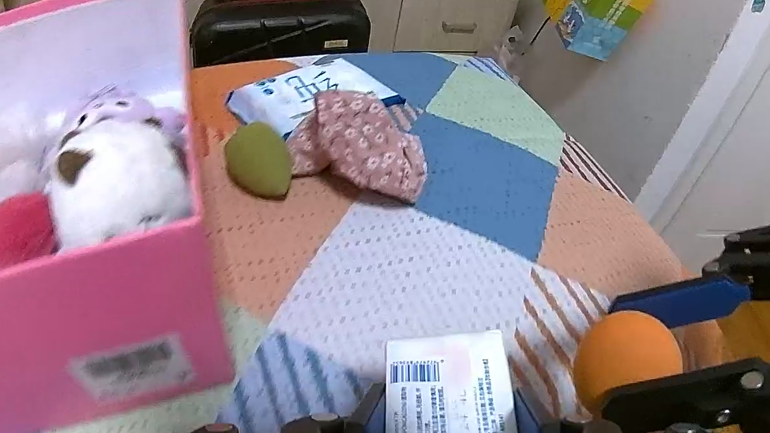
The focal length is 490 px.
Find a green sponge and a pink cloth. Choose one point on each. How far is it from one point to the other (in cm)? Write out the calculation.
Green sponge: pixel (255, 151), depth ≈ 27.2 cm
Pink cloth: pixel (349, 133), depth ≈ 26.7 cm
Difference in the image plane ≈ 6.1 cm
Depth difference = 27.2 − 26.7 = 0.5 cm
Total distance = √(difference in the image plane² + depth difference²) = √(6.1² + 0.5²) = 6.1 cm
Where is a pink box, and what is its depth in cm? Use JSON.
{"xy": [78, 39], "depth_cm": 25.2}
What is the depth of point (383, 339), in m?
0.247
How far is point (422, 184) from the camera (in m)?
0.307
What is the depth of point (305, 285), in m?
0.258
